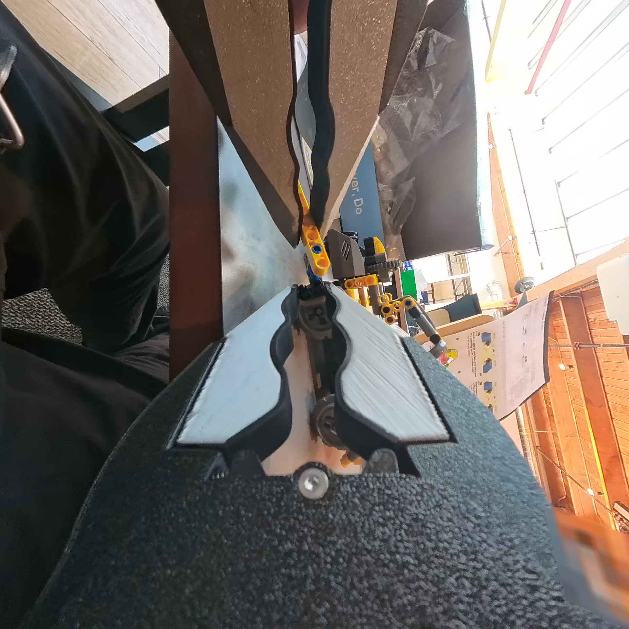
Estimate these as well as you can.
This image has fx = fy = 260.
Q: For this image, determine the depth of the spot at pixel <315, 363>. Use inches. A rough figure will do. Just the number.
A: 8
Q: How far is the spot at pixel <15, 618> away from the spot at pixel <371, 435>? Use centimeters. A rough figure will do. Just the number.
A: 19
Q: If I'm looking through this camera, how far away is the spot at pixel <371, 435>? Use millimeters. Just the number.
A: 67
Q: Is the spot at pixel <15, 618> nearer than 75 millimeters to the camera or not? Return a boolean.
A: False
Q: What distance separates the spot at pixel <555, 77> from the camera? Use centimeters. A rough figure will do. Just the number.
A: 486
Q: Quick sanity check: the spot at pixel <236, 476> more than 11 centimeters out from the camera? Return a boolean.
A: False
